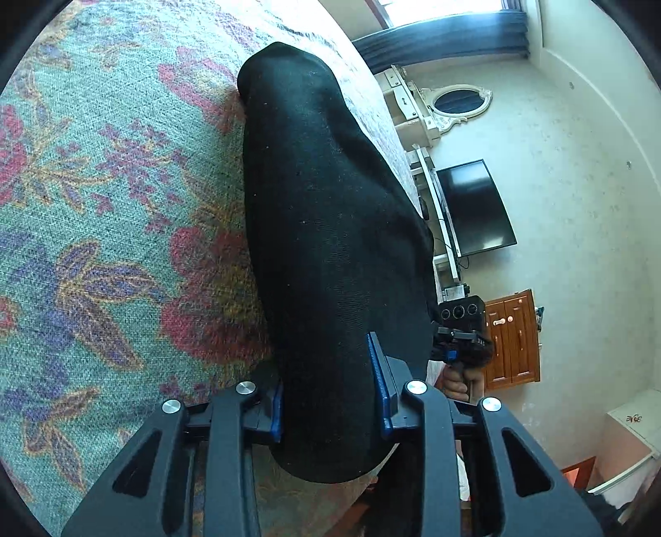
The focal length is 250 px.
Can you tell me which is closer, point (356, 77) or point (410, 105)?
point (356, 77)

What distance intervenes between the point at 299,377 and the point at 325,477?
48 millimetres

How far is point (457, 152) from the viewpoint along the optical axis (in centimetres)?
219.1

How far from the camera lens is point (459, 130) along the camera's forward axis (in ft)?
7.24

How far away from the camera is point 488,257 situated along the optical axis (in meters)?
1.89

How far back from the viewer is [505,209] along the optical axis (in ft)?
5.64

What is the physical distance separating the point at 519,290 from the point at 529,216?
26.77 inches

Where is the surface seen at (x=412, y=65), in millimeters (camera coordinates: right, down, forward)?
(1026, -2686, 2266)

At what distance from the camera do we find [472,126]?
6.953ft

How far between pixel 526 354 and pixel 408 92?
8.877 feet

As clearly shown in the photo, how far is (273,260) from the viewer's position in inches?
4.09

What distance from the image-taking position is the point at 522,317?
1285 mm

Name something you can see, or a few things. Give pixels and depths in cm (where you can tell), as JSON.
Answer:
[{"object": "oval mirror", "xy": [459, 101]}, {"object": "tv", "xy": [475, 207], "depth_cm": 186.6}, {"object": "pants", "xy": [331, 231]}, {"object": "wooden cabinet", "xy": [512, 335], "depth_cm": 131.2}, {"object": "bed", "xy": [103, 198]}]

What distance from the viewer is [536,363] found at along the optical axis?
115.8 cm

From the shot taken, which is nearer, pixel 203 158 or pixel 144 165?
pixel 144 165

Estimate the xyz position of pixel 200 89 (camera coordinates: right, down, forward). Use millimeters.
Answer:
(-75, -107, 101)

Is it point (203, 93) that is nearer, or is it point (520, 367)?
point (203, 93)

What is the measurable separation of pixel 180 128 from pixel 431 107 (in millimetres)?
3222
